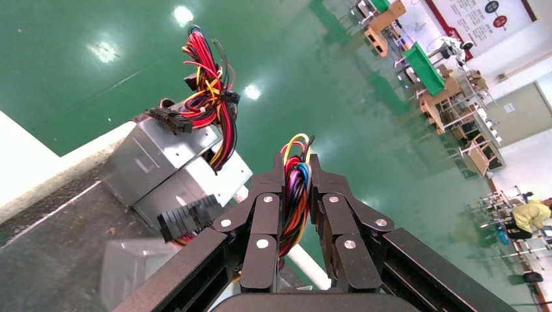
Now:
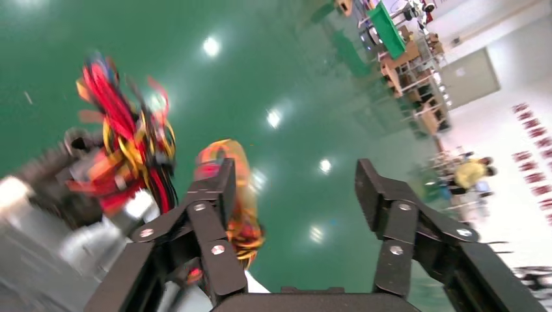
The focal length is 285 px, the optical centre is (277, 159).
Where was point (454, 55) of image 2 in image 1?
[499, 91]
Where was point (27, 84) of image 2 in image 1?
[110, 111]
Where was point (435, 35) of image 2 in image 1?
[477, 72]
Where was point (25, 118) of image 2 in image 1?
hidden
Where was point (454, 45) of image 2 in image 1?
[499, 81]
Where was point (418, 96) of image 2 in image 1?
[463, 133]
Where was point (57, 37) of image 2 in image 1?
[134, 76]
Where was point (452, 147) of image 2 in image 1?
[507, 186]
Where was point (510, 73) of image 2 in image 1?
out of view
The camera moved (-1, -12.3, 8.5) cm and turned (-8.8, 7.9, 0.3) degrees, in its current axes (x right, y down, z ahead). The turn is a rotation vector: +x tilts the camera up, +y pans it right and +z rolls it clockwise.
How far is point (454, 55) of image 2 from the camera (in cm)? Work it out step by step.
Same point in image 1: (499, 91)
Lens distortion: small
Corrected for the turn = (499, 91) rotated by (8.8, -7.9, -0.3) degrees = (450, 50)
Disparity in y = 50 − 55 = -5 px, too small to triangulate
Estimated depth ≈ 598.5 cm
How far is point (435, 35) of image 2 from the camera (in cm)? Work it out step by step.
Same point in image 1: (477, 72)
Lens distortion: small
Corrected for the turn = (477, 72) rotated by (8.8, -7.9, -0.3) degrees = (432, 30)
Disparity in y = 30 − 35 = -5 px, too small to triangulate
Estimated depth ≈ 552.9 cm
